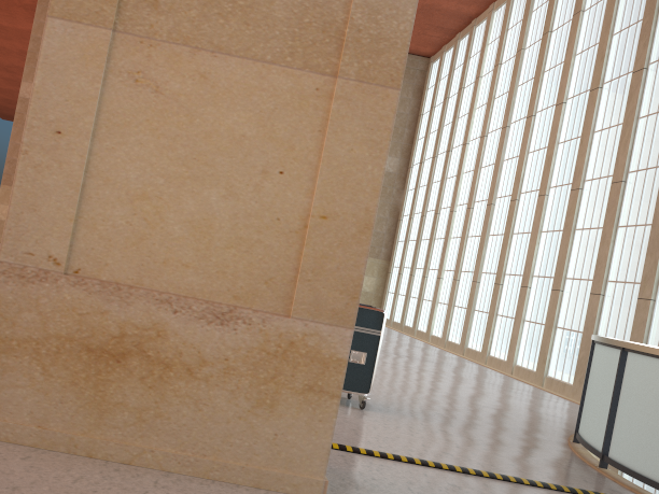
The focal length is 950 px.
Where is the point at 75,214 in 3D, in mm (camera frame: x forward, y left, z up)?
(7809, 2111, 269)

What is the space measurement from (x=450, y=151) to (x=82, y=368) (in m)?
46.0

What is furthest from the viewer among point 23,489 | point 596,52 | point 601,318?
point 596,52

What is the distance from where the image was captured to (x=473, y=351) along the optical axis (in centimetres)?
4122

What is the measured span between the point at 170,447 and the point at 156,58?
3.25m

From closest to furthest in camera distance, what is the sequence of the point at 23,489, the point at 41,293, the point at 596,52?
the point at 23,489, the point at 41,293, the point at 596,52

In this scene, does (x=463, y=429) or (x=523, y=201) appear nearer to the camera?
(x=463, y=429)

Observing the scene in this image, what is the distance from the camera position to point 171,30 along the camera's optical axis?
7922mm

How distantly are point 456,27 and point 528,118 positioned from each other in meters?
16.9

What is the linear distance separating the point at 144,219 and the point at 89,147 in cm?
75

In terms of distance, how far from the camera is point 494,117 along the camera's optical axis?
45451 millimetres

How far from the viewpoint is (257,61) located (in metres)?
8.02

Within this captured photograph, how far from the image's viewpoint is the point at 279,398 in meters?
7.99

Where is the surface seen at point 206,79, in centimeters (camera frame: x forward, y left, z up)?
(796, 104, 141)

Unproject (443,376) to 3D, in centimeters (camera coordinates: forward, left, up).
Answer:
(2393, -281, -321)

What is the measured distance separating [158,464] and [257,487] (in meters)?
0.85

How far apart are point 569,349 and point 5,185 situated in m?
40.8

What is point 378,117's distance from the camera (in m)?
8.11

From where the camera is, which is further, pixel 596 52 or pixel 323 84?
pixel 596 52

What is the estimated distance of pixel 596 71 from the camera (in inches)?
1320

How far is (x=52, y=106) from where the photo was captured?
7763mm

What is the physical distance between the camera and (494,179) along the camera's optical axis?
42998 millimetres

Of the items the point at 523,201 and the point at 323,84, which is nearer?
the point at 323,84
